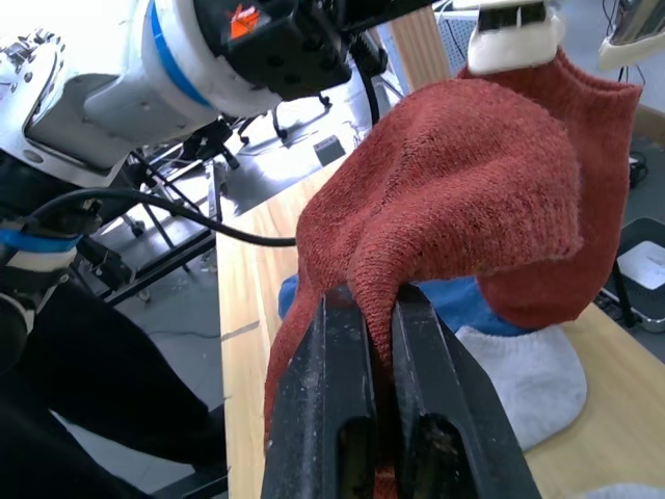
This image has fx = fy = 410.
- Find the depth of the point at (x=258, y=84). No need to be exact.
- 16 cm
- Which is closer to where the photo was taken from, the rust-red sock at (x=458, y=198) or the point at (x=104, y=129)?
- the rust-red sock at (x=458, y=198)
- Okay, the point at (x=442, y=148) versus the point at (x=382, y=16): which one's closer to the camera?
- the point at (x=442, y=148)
- Given the point at (x=431, y=52) and the point at (x=319, y=315), return the one closer to the camera.
- the point at (x=319, y=315)
- Estimate the distance that separates the point at (x=382, y=16) and the rust-red sock at (x=458, y=198). No need to be exact.
- 10 cm
- Checking: how far is the point at (x=533, y=312) from my camera right now? No need to be exact.
- 27 cm
- Distance, the point at (x=258, y=84) to the point at (x=319, y=315)? No need to be exact.
- 12 cm
